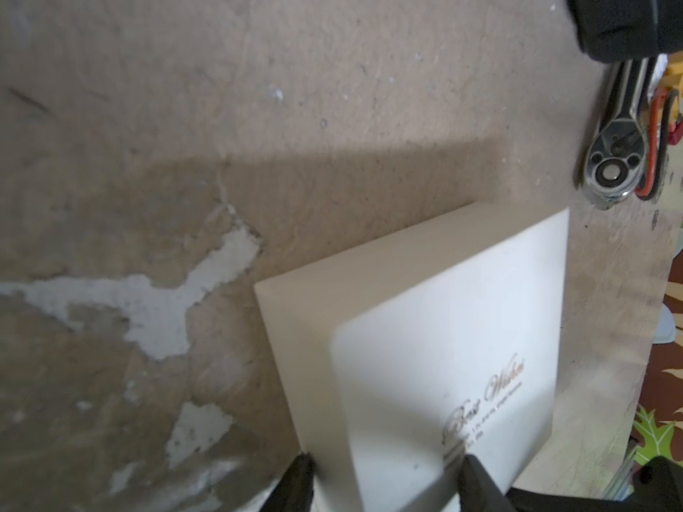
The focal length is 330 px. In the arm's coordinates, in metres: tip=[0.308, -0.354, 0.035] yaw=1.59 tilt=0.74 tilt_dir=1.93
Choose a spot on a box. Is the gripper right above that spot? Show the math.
Box: pixel (413, 328)
Where the gripper would land: (388, 476)
Gap right in the image ≈ -0.004 m
Gap up in the image ≈ 0.048 m
Image right, in the arm's axes = (cos(yaw), sin(yaw)) = (cos(1.59), sin(1.59)) = (-0.019, 1.000)
Image up, in the arm's axes = (-sin(yaw), cos(yaw)) = (-1.000, -0.019)
Move = gap right * image right + gap up * image up = -0.004 * (-0.019, 1.000) + 0.048 * (-1.000, -0.019) = (-0.048, -0.005) m
Target = tip + move = (0.308, -0.354) + (-0.048, -0.005) = (0.260, -0.359) m
Length of the move = sqrt((-0.048)^2 + (-0.005)^2) = 0.048 m
Lined up (within 0.02 m)? 0.048 >= 0.02, so no
